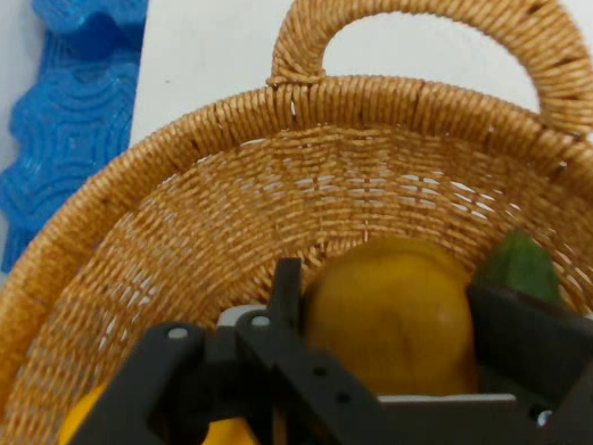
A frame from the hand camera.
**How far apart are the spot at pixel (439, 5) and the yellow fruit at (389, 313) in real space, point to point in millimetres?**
92

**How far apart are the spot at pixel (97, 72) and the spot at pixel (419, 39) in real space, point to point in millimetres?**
236

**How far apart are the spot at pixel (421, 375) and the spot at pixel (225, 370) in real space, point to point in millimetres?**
48

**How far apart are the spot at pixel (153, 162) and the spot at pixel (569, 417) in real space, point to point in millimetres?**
189

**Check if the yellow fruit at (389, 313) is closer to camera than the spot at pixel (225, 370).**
nope

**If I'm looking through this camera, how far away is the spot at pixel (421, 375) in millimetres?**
162

